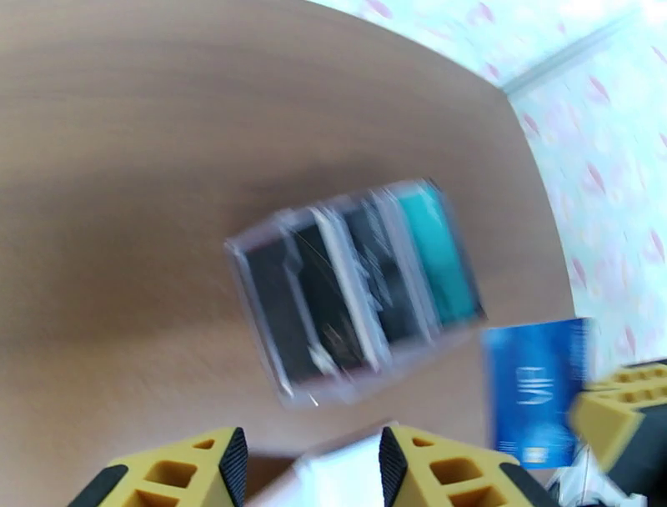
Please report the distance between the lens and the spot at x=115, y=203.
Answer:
7.0 inches.
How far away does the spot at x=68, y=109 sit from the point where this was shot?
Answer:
6.6 inches.
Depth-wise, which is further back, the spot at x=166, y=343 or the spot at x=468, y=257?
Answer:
The spot at x=468, y=257.
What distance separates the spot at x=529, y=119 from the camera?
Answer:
23.4 inches.
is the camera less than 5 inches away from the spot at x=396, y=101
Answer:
No.
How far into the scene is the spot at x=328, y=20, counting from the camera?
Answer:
12.7 inches.
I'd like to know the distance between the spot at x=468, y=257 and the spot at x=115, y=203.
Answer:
12.4 inches.
